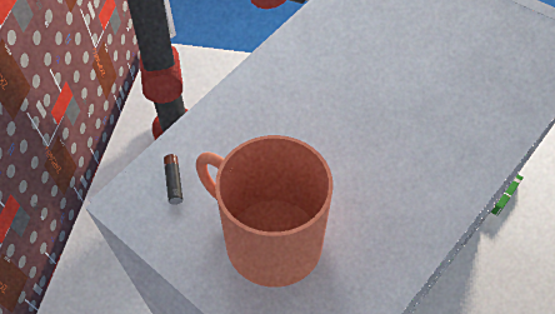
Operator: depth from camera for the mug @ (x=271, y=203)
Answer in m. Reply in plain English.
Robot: Looks like 0.516 m.
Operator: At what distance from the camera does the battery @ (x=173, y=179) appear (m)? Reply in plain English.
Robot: Somewhere near 0.518 m.
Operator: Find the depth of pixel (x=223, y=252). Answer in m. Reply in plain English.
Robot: I'd say 0.492 m.
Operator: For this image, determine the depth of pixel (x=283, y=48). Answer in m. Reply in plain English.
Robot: Approximately 0.629 m.
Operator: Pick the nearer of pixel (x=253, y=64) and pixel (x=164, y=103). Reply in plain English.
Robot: The closer one is pixel (x=253, y=64).
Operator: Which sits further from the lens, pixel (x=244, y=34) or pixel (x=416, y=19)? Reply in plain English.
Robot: The farther one is pixel (x=244, y=34).
